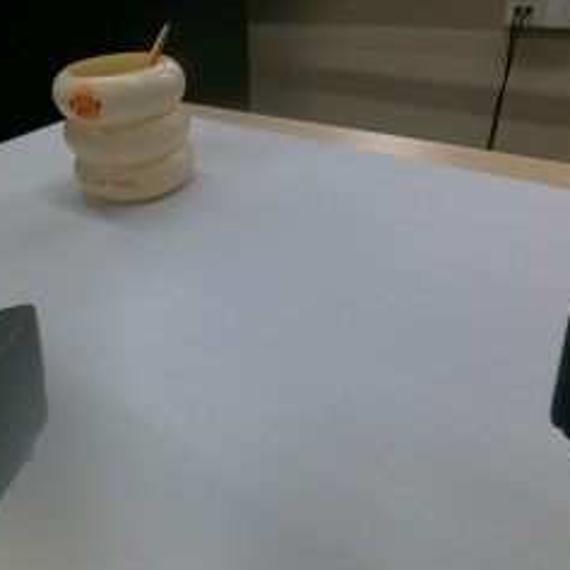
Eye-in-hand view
Estimate the cup at <116, 97>'s real width, not how big it looks in the image. (Unit: m) Number only.

0.100

Tell me the distance between the camera and the cup at <116, 97>. (Unit: m) Number only.

0.373

